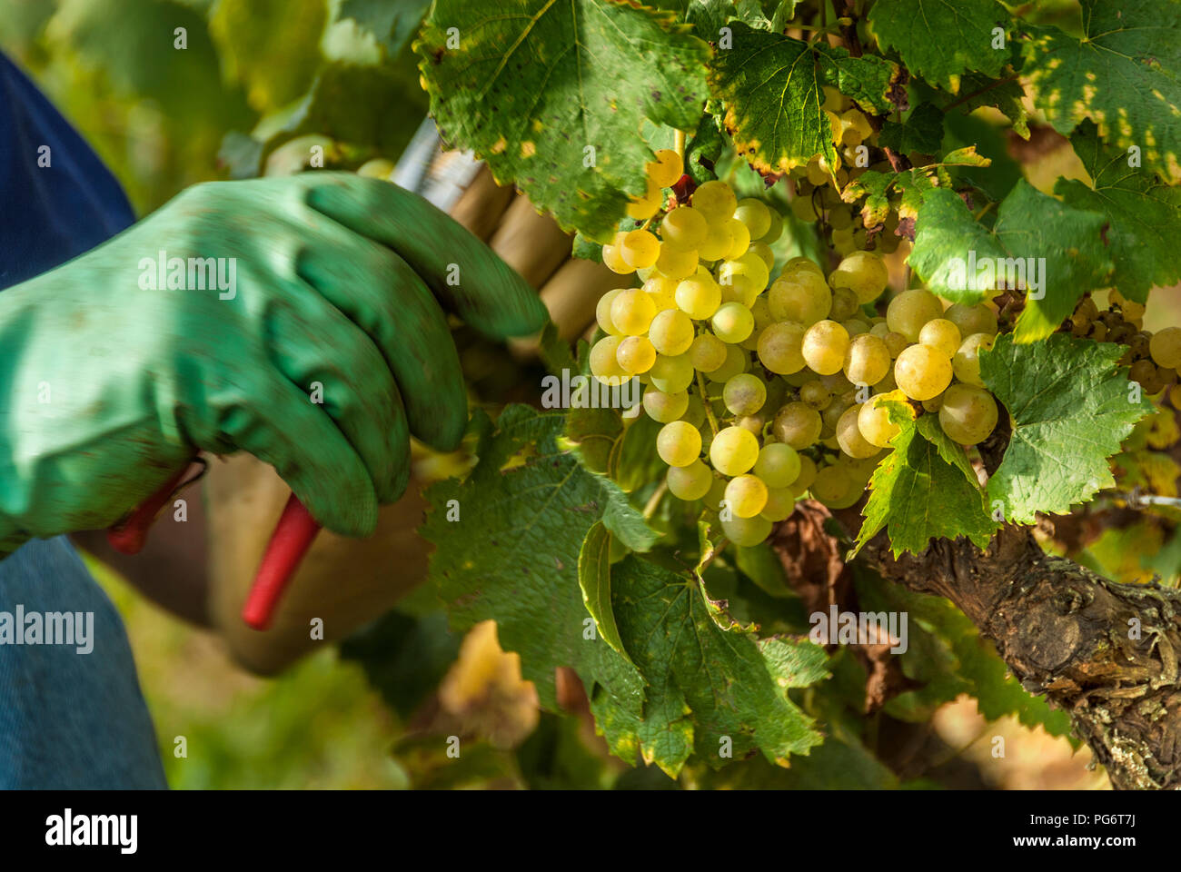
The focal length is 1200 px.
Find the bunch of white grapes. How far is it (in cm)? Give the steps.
Pixel: (775, 360)
Opposite edges: (609, 292), (977, 440)
Apparent size = √((977 − 609)² + (440 − 292)²) = 397 px
Physical size ≈ 11.3 cm
Depth = focal length × physical size / apparent size = 1200 × 11.3 / 397 = 34.2 cm
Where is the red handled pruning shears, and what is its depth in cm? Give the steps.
Pixel: (272, 561)
Opposite edges: (121, 521), (298, 566)
Apparent size = √((298 − 121)² + (566 − 521)²) = 183 px
Physical size ≈ 5.4 cm
Depth = focal length × physical size / apparent size = 1200 × 5.4 / 183 = 35.4 cm
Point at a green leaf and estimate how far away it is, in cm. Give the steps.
Pixel: (709, 674)
Opposite edges: (612, 581), (806, 751)
Apparent size = √((806 − 612)² + (751 − 581)²) = 258 px
Physical size ≈ 8.3 cm
Depth = focal length × physical size / apparent size = 1200 × 8.3 / 258 = 38.6 cm
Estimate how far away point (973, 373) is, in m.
0.314
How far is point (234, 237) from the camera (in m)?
0.352
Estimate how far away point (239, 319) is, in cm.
33.6
